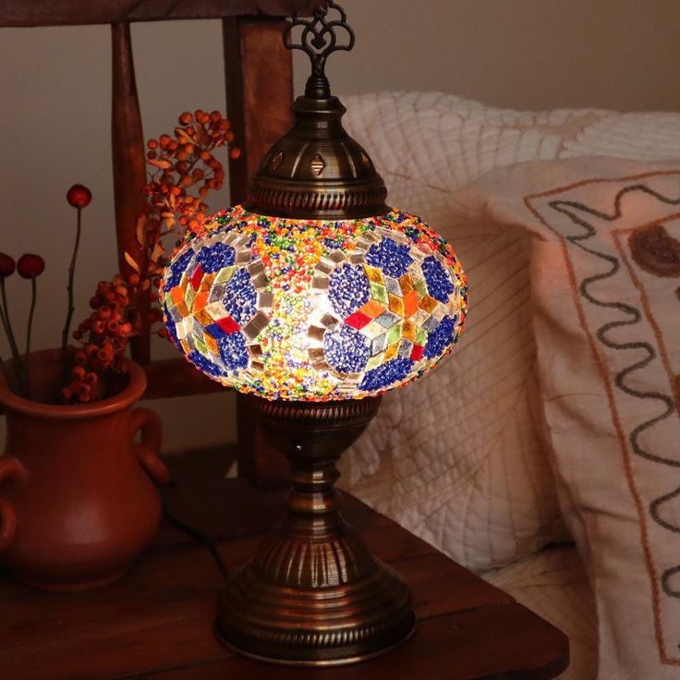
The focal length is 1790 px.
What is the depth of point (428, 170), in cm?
131.0
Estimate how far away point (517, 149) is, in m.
1.309
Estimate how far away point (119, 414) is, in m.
1.095
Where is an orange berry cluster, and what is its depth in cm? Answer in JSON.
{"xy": [182, 183], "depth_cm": 108.9}
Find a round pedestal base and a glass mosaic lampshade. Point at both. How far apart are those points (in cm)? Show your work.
Round pedestal base: at (314, 617), depth ≈ 101.9 cm
Glass mosaic lampshade: at (315, 303), depth ≈ 93.4 cm
Offset in the image plane ≈ 17.7 cm
Depth offset = 101.9 - 93.4 = 8.5 cm
Distance = √(offset in the image plane² + depth offset²) = √(17.7² + 8.5²) = 19.6 cm
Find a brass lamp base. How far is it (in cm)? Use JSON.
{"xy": [314, 556], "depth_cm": 103.4}
